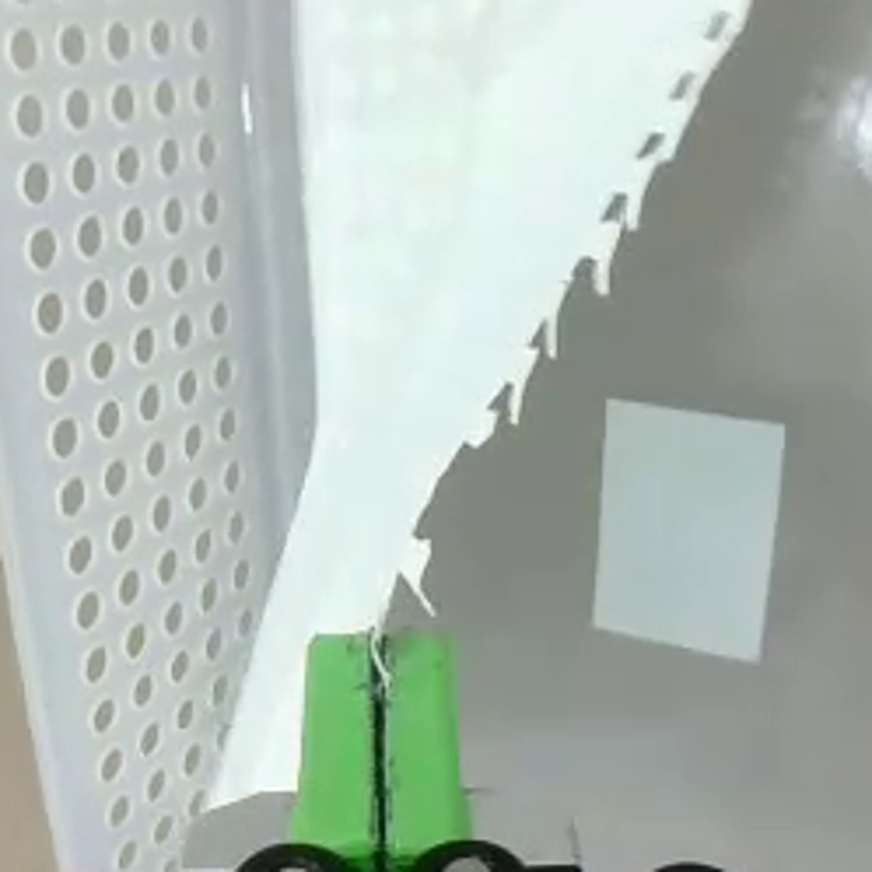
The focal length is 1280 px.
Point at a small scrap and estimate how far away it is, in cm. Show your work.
Location: (691, 527)
Edges: (600, 521), (774, 541)
Span in pixels = sqrt((774 - 600)^2 + (541 - 521)^2) = 175 px
Real span: about 3.5 cm
Distance = focal length * real span / span in pixels = 1280 * 3.5 / 175 = 25.6 cm
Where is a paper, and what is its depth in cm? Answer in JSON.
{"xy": [492, 166], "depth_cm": 24.2}
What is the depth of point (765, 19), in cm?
21.2
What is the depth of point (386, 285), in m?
0.260
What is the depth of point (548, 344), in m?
0.248
